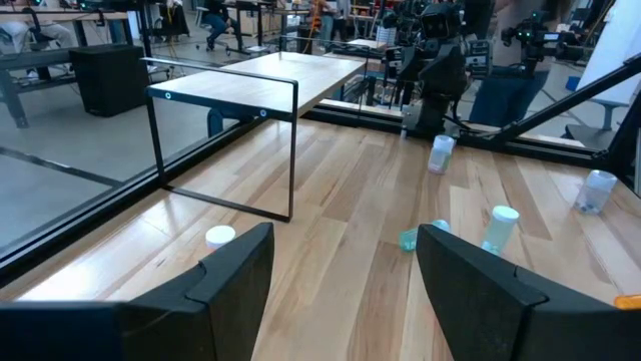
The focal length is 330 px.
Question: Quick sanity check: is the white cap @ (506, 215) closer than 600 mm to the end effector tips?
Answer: yes

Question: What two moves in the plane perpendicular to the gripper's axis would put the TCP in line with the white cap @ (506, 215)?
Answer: right by 190 mm, down by 98 mm

